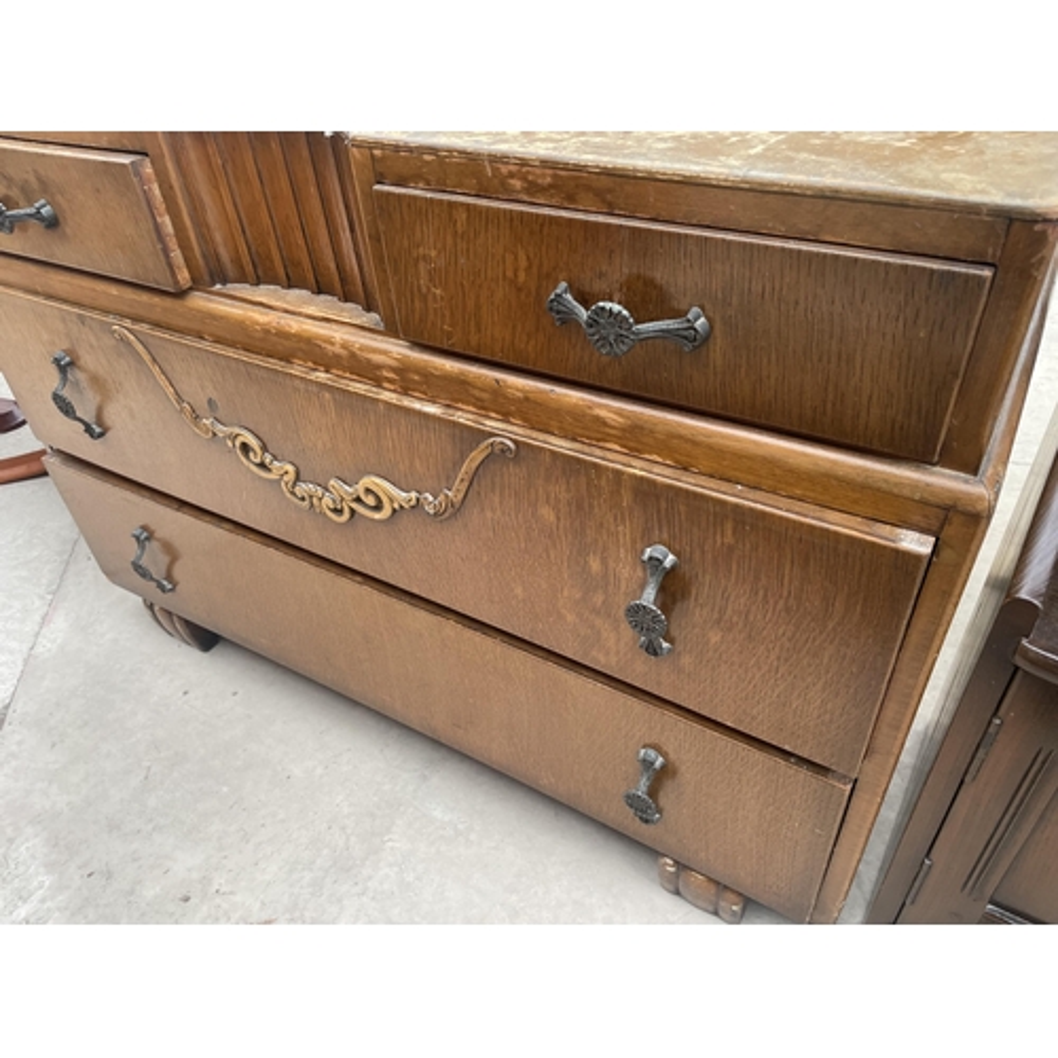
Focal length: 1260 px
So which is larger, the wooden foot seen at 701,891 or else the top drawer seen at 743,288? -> the top drawer
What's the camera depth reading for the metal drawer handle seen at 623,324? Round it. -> 79 cm
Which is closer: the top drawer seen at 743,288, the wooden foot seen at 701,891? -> the top drawer
